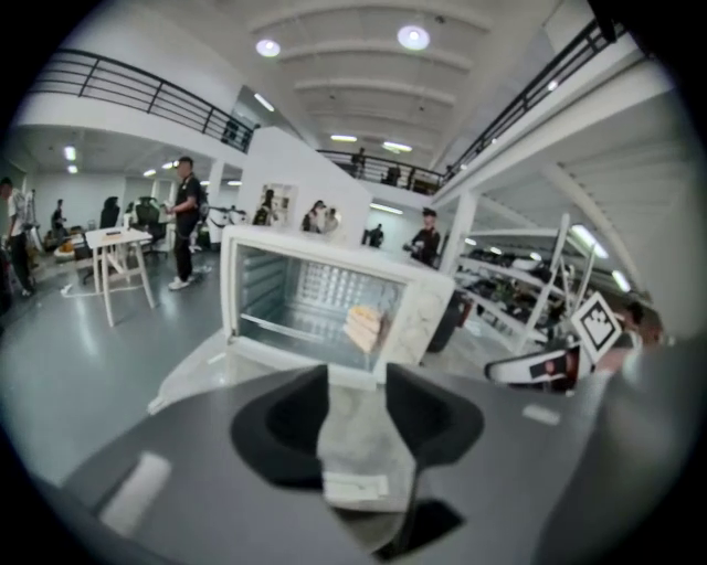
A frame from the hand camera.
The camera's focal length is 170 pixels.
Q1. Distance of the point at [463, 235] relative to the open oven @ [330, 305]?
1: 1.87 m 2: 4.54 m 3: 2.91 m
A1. 3

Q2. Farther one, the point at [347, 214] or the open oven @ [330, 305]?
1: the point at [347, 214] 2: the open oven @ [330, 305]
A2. 1

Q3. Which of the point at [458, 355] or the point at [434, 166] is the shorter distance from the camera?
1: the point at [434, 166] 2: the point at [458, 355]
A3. 2

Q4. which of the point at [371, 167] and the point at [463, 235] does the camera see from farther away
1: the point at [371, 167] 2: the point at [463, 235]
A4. 1

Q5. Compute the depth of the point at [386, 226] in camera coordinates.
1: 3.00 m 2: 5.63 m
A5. 2

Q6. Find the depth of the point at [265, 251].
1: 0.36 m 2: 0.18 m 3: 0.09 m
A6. 1

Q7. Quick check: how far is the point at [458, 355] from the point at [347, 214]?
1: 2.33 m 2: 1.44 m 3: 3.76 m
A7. 3

